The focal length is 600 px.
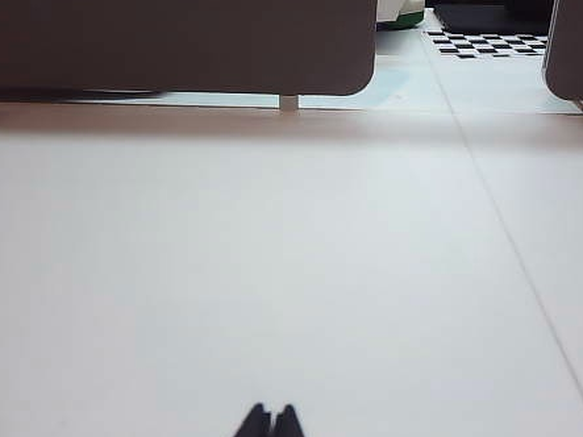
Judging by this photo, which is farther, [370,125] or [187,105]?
[187,105]

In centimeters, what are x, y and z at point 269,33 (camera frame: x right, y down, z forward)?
(-2.5, -21.0, 67.7)

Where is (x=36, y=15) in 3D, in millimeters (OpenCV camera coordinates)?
(-287, -230, 692)

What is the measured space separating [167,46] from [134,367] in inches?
17.81

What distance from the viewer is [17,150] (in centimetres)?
62.4

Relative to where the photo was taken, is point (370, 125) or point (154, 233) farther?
point (370, 125)

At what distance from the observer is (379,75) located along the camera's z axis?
86.6 cm

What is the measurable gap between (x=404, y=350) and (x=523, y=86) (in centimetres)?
59.5

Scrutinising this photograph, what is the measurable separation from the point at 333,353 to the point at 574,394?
0.133 m

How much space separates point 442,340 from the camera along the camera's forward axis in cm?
35.6

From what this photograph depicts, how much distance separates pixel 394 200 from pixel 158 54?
0.352 meters

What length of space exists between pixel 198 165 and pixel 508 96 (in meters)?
0.436

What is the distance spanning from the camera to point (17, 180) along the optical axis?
0.563 m

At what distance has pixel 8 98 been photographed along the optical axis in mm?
777

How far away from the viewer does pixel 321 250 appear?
44.8 cm

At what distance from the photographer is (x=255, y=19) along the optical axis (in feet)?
2.196

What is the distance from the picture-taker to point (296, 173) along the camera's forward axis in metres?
0.570

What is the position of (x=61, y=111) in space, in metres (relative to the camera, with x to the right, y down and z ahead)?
(-0.272, -0.128, 0.730)

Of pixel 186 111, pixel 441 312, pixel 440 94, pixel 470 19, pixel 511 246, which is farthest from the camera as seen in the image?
pixel 470 19

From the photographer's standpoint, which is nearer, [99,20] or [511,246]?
[511,246]

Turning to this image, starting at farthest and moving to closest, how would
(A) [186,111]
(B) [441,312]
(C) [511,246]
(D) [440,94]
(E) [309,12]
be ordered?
(D) [440,94]
(A) [186,111]
(E) [309,12]
(C) [511,246]
(B) [441,312]

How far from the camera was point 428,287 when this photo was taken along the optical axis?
40.4cm

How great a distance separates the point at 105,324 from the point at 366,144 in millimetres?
350
